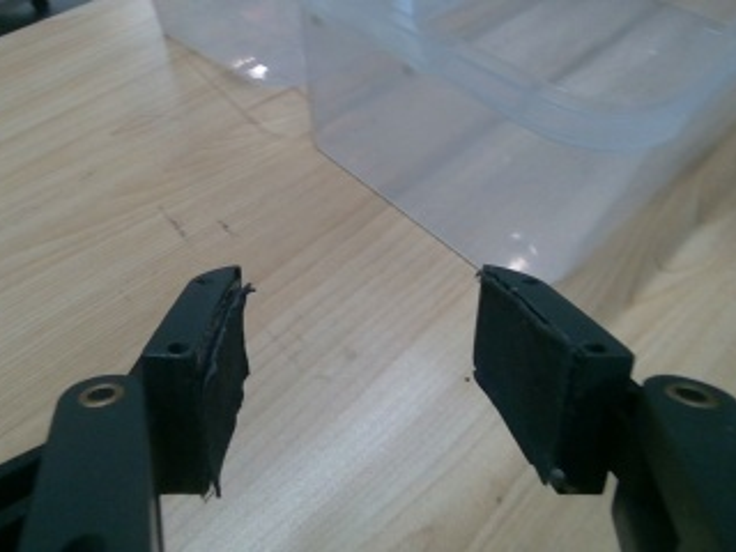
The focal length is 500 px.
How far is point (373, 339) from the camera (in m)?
0.226
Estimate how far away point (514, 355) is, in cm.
8.7
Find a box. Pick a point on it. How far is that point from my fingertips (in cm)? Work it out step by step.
Where the fingertips would meet: pixel (351, 309), depth: about 11.4 cm
Box: pixel (516, 111), depth: about 17.1 cm
Forward = object depth - fingertip depth = 17.1 - 11.4 = 5.7 cm
Right of the fingertips: about 6.2 cm
Down from the fingertips: about -6.4 cm
Straight-line distance = sqrt(forward^2 + right^2 + down^2) = sqrt(5.7^2 + 6.2^2 + (-6.4)^2) = 10.6 cm
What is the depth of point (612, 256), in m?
0.245
